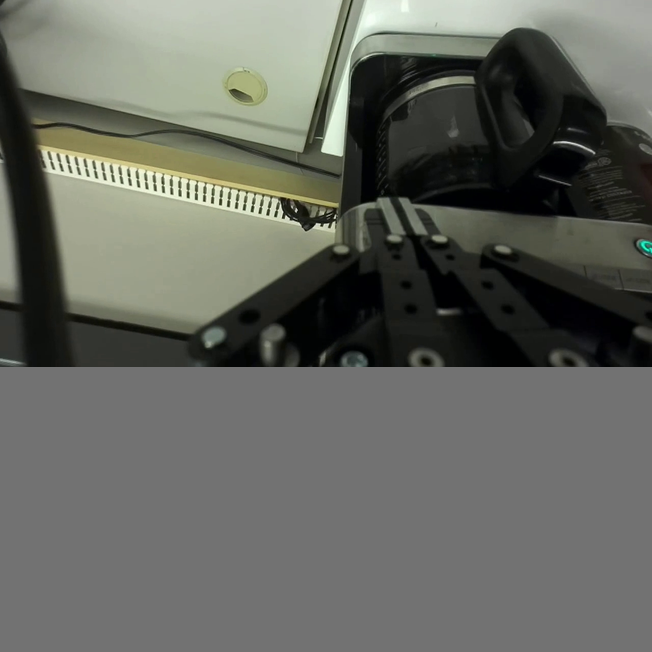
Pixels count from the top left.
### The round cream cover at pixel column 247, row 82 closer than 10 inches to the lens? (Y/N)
N

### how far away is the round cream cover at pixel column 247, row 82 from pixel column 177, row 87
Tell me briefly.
About 5.0 inches, straight-line.

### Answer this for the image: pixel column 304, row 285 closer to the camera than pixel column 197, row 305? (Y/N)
Y

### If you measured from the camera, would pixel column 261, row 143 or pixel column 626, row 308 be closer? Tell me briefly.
Pixel column 626, row 308 is closer.

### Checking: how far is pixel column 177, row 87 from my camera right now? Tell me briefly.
25.2 inches.

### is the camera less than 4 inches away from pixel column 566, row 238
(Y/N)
N

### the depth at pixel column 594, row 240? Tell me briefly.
Looks like 8.0 inches.

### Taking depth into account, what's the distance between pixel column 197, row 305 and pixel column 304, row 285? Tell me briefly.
They're about 18.9 inches apart.

